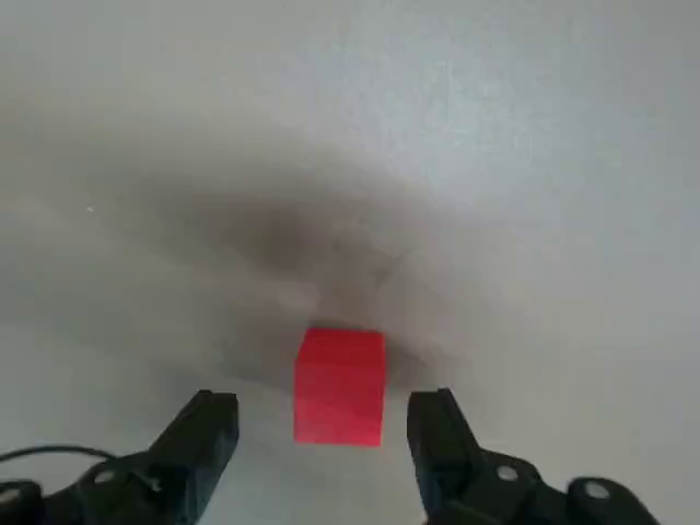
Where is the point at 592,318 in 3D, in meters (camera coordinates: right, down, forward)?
(0.107, 0.023, 0.189)

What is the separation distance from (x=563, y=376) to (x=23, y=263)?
9.88 inches

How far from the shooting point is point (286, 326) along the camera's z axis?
19.2 centimetres

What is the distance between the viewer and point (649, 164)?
0.563 feet

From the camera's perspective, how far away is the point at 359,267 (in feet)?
0.61

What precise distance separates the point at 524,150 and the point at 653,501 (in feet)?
0.62

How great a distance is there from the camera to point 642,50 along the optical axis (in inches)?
6.37

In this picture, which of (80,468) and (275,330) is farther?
(80,468)

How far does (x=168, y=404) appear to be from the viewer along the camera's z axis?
20.3 centimetres

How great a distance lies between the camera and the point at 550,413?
0.20m

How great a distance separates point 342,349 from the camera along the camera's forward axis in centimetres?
17.3

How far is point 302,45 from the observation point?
0.16 meters

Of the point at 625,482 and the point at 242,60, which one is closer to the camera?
the point at 242,60

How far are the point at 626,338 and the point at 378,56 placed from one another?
6.45 inches

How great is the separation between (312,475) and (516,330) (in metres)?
0.12

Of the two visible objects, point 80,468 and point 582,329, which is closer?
point 582,329

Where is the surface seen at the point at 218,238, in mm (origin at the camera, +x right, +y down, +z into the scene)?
(-58, -12, 183)

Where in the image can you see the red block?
[340,384]
